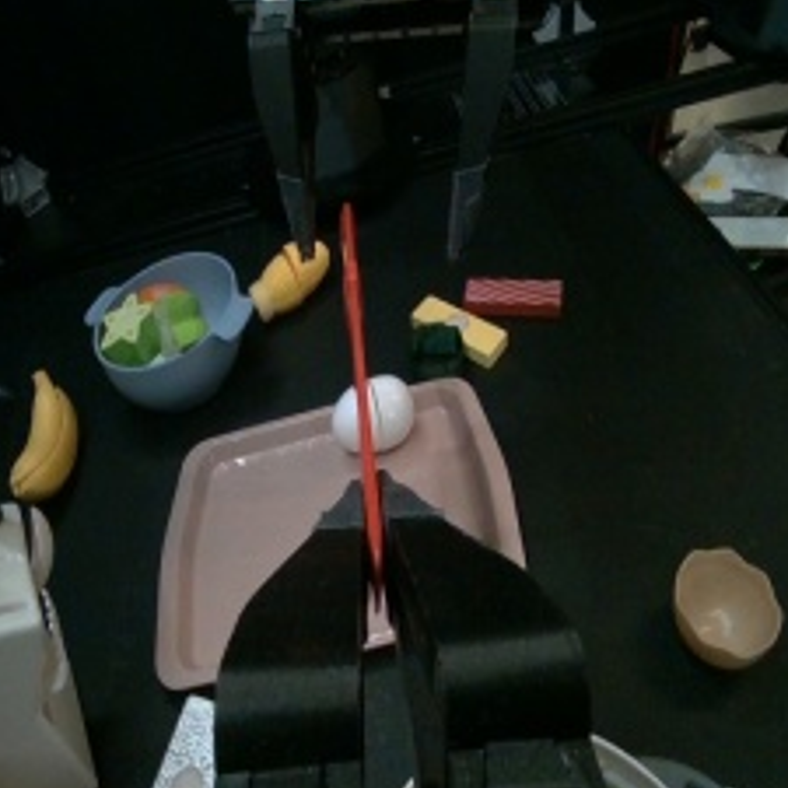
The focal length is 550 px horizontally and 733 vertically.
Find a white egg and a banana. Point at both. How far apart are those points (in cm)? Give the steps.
White egg: pixel (394, 411), depth: about 38.1 cm
Banana: pixel (47, 457), depth: about 44.9 cm
Offset in the image plane: about 28.2 cm
Depth offset = 44.9 - 38.1 = 6.8 cm
Distance = sqrt(offset in the image plane^2 + depth offset^2) = sqrt(28.2^2 + 6.8^2) = 29.0 cm
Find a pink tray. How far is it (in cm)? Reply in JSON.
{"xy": [246, 499], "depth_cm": 40.4}
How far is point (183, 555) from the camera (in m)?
0.377
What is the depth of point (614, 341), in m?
0.423
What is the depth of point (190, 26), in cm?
72.7
